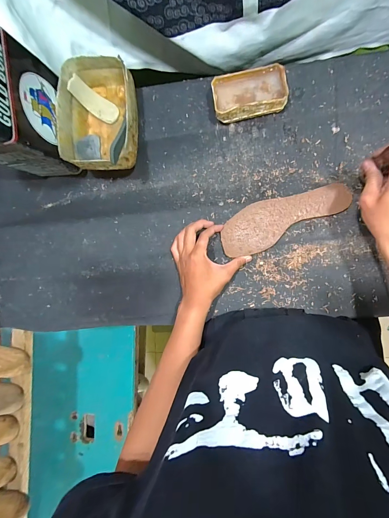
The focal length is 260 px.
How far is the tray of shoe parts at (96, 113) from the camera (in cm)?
47.5
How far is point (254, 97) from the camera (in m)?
0.444
